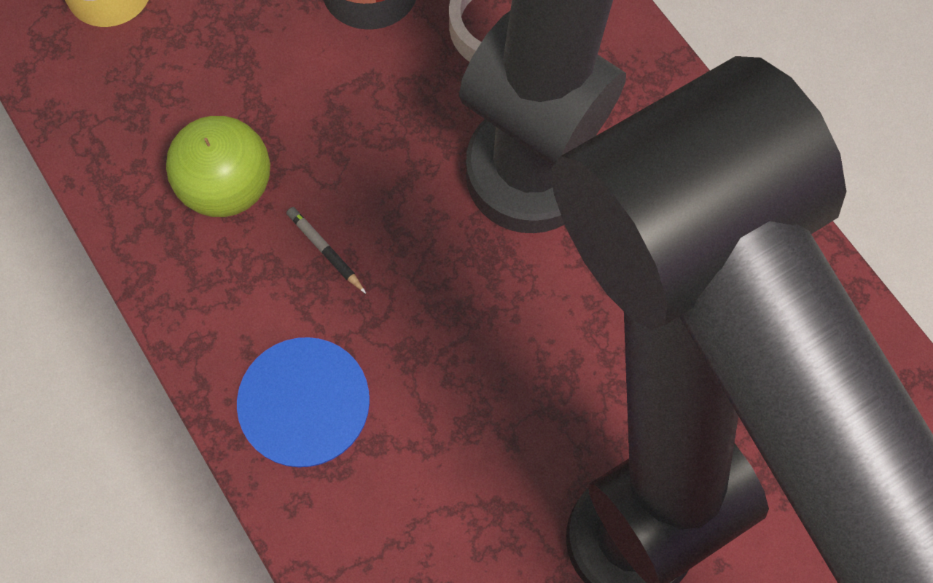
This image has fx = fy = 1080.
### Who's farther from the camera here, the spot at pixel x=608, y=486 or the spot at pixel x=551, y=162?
The spot at pixel x=551, y=162 lies farther out.

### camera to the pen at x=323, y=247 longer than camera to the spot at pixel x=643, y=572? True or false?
True.

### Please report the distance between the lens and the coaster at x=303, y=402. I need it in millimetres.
Its depth is about 847 mm.

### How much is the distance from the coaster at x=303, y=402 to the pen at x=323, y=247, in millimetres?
Roughly 129 mm.

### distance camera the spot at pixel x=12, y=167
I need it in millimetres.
Close to 1621 mm.

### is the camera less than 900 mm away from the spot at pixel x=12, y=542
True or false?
False.

